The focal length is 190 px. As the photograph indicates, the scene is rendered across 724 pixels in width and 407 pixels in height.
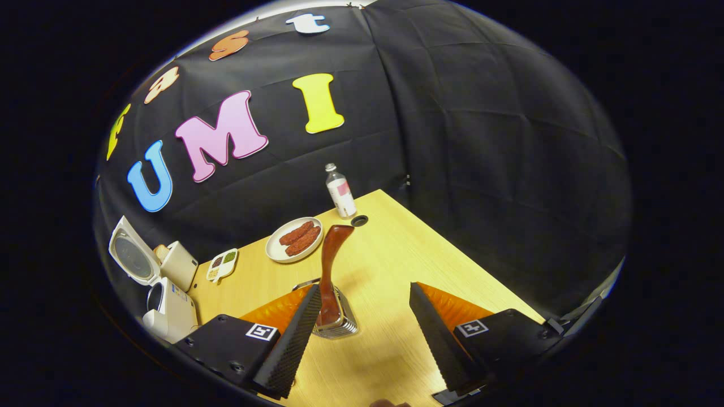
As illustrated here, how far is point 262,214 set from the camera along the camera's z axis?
685mm

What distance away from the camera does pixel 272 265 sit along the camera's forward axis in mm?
476

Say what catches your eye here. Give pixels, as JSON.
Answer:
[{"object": "wire holder", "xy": [335, 319]}]

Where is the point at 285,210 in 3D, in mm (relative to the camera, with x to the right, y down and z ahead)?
(-328, 9, 724)

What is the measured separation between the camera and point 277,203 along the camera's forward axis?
0.70 metres

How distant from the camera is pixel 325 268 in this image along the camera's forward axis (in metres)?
0.23

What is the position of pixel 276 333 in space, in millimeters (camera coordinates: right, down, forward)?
(-44, 72, 63)

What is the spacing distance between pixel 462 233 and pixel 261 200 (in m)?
0.92

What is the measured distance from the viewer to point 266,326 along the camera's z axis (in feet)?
0.22

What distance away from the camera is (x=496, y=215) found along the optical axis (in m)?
0.57

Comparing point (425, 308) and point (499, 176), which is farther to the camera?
point (499, 176)

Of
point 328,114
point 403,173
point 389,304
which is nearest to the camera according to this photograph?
point 389,304

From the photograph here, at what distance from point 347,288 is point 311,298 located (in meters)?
0.27

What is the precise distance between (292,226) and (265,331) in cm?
59.3

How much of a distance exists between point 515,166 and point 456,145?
26.3 centimetres

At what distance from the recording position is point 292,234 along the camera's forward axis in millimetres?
573

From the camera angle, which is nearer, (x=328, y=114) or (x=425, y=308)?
(x=425, y=308)

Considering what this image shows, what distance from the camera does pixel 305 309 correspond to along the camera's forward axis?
0.328 feet
